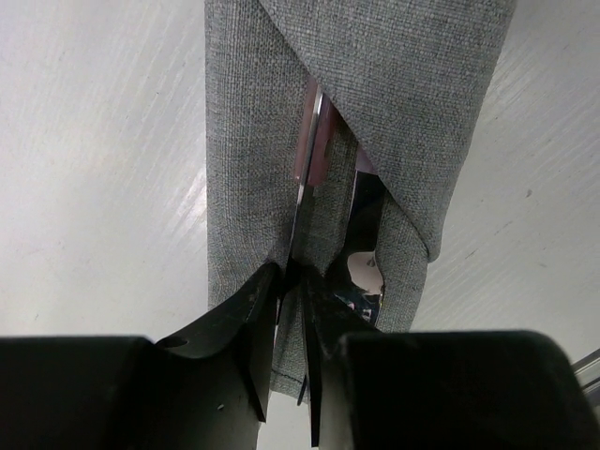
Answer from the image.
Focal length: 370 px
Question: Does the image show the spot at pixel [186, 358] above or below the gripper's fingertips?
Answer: below

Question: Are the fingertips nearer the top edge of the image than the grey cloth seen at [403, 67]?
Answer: no

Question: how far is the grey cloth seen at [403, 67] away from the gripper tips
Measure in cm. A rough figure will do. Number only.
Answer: 8

